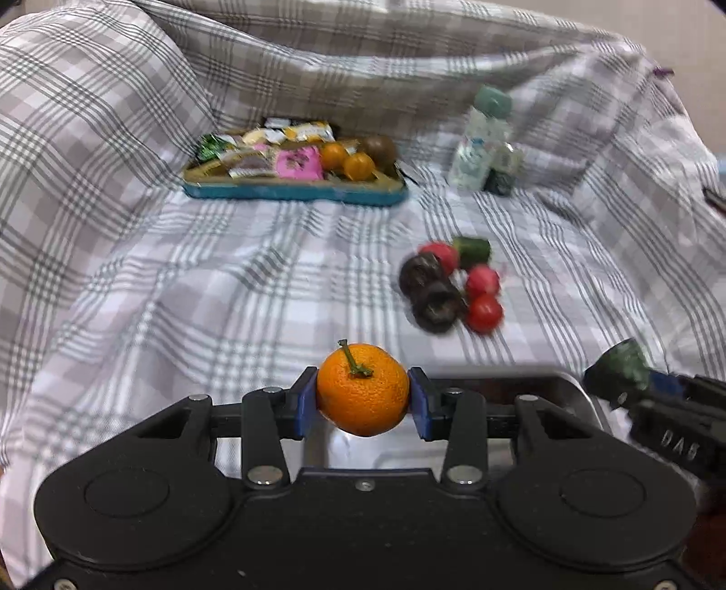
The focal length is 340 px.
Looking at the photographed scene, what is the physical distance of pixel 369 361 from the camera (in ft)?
0.436

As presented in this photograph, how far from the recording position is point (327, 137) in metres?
0.500

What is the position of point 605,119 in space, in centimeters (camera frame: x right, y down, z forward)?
(44.2, -32.8, 44.6)

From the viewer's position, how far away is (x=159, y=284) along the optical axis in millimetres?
262

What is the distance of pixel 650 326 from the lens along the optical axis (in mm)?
334

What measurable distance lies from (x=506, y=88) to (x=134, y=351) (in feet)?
2.042

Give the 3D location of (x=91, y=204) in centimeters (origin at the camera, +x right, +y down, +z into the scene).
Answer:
(-30.7, -10.2, 27.5)

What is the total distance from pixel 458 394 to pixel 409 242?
0.939 feet

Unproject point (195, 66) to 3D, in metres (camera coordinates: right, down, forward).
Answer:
(-0.290, -0.389, 0.422)

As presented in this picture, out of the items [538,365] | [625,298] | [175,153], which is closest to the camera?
[538,365]

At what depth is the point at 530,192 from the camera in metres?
0.574

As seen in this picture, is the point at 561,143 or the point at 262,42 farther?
the point at 561,143

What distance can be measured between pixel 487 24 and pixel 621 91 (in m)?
0.305

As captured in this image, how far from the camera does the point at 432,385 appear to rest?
0.119m

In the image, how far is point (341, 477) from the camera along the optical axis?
6.0 cm

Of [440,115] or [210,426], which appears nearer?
[210,426]

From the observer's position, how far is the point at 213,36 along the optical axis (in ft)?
1.220

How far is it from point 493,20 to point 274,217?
1.563ft

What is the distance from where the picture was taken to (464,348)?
27.3 centimetres

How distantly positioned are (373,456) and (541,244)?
0.382m

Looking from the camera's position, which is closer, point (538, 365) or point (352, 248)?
point (538, 365)

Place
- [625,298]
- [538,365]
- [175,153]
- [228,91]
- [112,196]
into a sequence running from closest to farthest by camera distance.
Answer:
1. [538,365]
2. [112,196]
3. [625,298]
4. [175,153]
5. [228,91]

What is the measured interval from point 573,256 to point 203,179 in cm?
52.4
